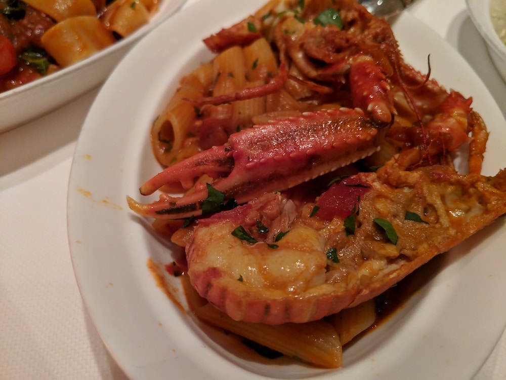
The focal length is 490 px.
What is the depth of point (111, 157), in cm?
16.5
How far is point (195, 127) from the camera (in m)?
0.19
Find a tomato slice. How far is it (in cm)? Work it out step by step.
Pixel: (340, 199)
Edge pixels: (318, 215), (363, 183)
Apparent size = √((363 − 318)² + (215 − 183)²) = 55 px
True size ≈ 1.7 cm
Depth = focal length × true size / apparent size = 490 × 1.7 / 55 = 15.1 cm
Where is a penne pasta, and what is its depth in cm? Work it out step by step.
Pixel: (276, 336)
Edge pixels: (189, 304), (341, 354)
Apparent size = √((341 − 189)² + (354 − 304)²) = 160 px
True size ≈ 4.6 cm
Depth = focal length × true size / apparent size = 490 × 4.6 / 160 = 14.1 cm
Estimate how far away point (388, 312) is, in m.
0.15
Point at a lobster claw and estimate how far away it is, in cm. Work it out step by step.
Pixel: (265, 160)
Edge pixels: (129, 205), (382, 124)
Apparent size = √((382 − 129)² + (205 − 124)²) = 266 px
True size ≈ 8.1 cm
Depth = focal length × true size / apparent size = 490 × 8.1 / 266 = 14.9 cm
